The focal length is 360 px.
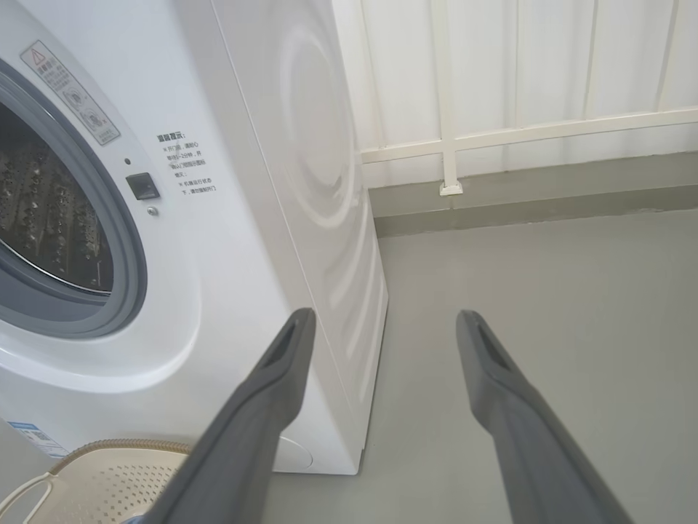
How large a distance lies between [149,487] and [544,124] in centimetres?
118.1

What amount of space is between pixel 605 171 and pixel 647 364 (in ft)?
2.266

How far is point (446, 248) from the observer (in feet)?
3.245

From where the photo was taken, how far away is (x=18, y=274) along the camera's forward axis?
0.473m

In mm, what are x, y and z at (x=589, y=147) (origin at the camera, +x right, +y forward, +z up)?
(739, 1043, 353)

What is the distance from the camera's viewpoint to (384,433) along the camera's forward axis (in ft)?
1.851

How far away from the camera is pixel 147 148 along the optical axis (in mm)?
269

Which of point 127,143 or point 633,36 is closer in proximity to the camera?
point 127,143

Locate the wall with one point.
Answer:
[565,66]

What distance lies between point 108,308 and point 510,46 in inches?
40.51

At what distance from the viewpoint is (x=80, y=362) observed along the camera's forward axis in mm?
474

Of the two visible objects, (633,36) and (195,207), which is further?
(633,36)

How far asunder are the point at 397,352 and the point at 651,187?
0.817 metres

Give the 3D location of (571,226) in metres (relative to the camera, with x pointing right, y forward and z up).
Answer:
(0.610, 0.939, 0.096)

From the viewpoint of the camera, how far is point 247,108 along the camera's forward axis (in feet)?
0.939

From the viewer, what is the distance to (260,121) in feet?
1.000

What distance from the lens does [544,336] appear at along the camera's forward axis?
647 mm

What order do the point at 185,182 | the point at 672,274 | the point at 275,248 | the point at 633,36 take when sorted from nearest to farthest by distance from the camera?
the point at 185,182
the point at 275,248
the point at 672,274
the point at 633,36
